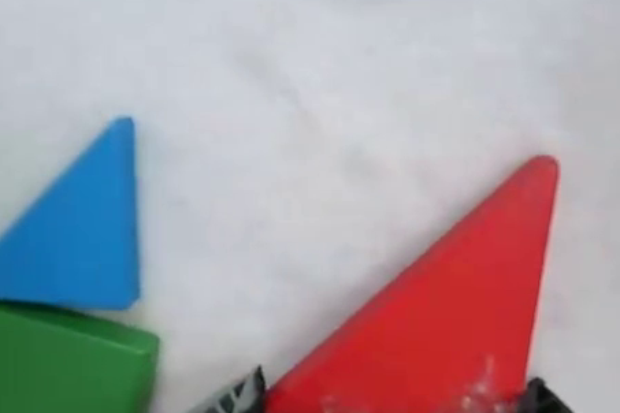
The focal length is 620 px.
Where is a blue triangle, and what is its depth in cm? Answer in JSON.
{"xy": [67, 231], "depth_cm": 10.6}
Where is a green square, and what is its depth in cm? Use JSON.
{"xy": [54, 389], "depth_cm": 11.3}
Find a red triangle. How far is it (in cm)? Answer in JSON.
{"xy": [430, 354], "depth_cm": 11.0}
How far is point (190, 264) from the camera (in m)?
0.115
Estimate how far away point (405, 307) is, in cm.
10.7
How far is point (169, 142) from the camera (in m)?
0.107
